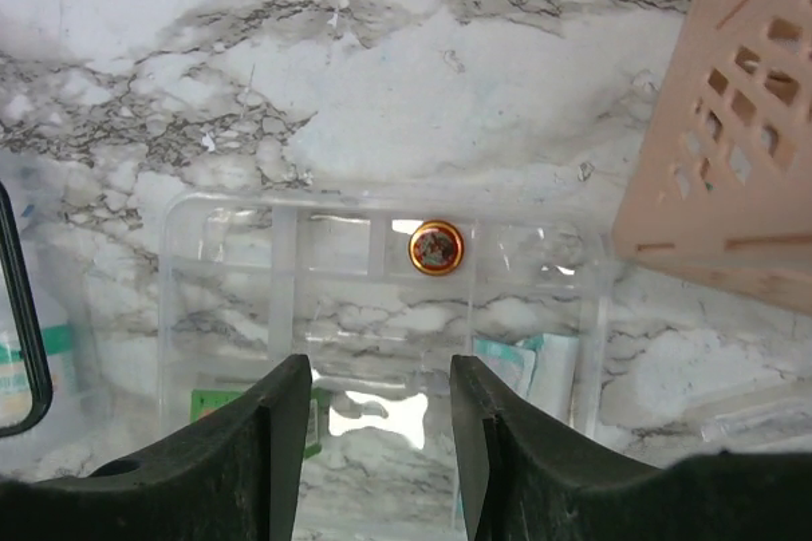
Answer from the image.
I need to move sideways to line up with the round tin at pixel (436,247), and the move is 2cm right.
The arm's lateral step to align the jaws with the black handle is 15cm left.
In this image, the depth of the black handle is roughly 20cm.
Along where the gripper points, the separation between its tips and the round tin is 9cm.
